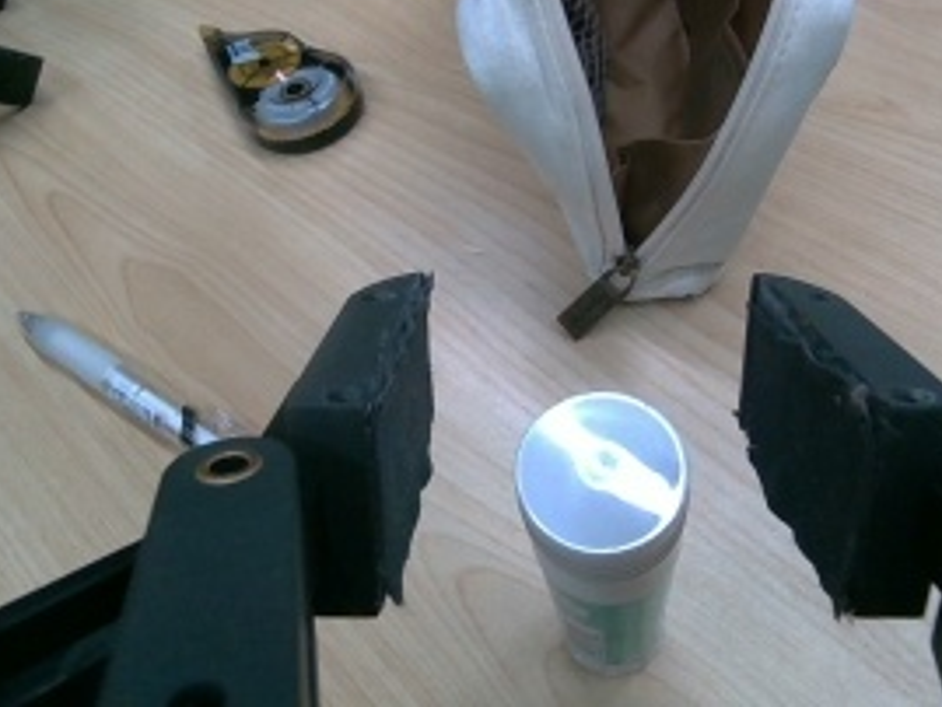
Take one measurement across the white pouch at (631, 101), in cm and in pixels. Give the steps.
Real span: about 7.6 cm
Edges: (488, 101), (810, 101)
Span in the image = 810 - 488 = 322 px
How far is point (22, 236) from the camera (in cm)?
29.1
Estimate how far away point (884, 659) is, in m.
0.175
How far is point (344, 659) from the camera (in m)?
0.188
